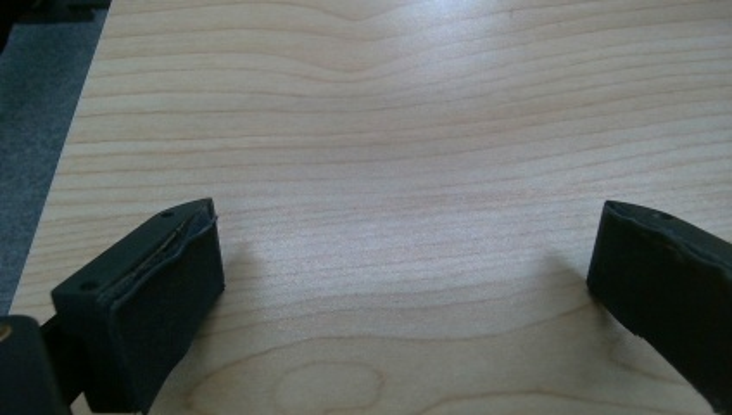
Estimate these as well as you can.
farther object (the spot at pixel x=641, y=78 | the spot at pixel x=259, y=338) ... the spot at pixel x=641, y=78
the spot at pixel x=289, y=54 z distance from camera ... 146 millimeters
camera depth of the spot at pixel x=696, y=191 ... 118 millimeters
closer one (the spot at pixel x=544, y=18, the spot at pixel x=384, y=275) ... the spot at pixel x=384, y=275
